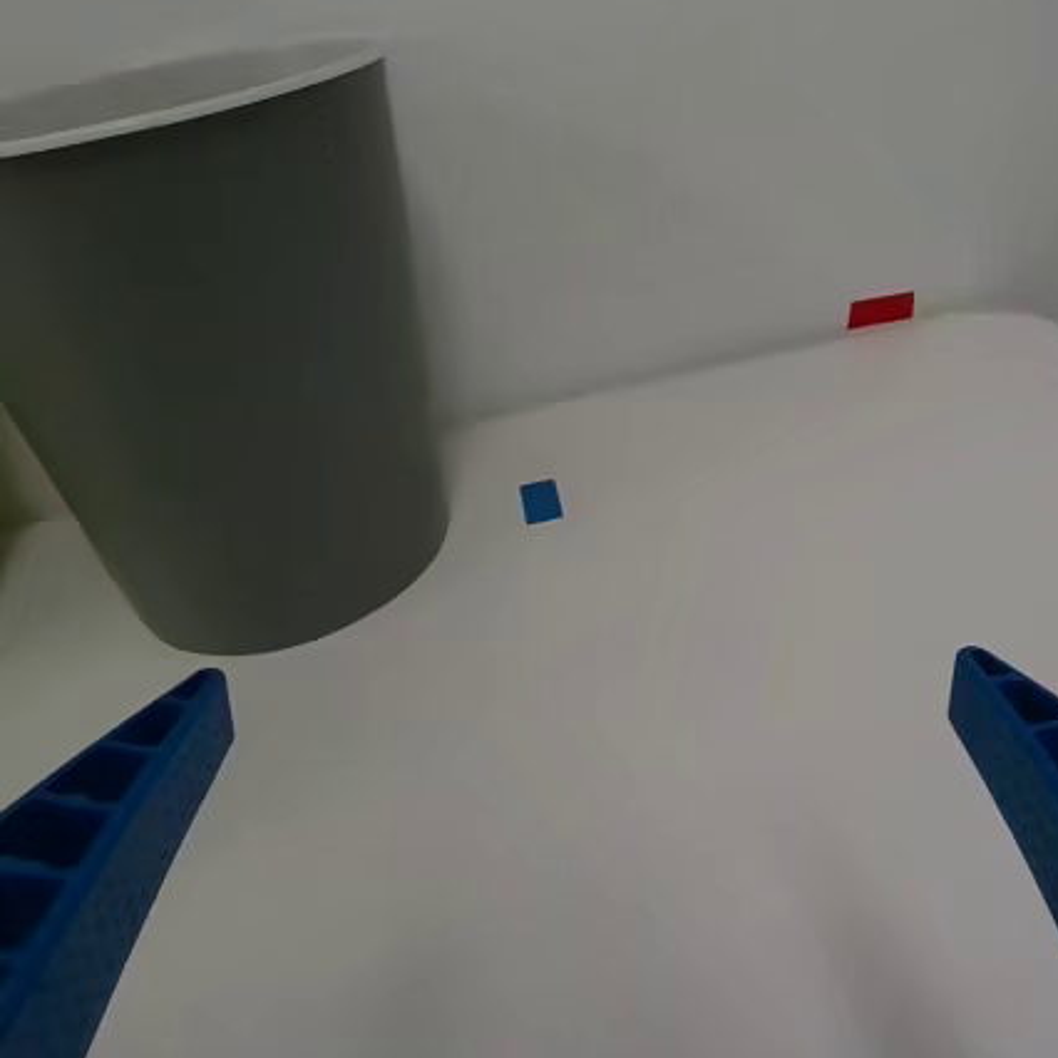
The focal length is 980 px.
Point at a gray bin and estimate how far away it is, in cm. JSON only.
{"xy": [237, 353], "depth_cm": 35.6}
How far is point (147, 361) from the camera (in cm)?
34.6
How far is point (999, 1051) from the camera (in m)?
0.246
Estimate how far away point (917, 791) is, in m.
0.317
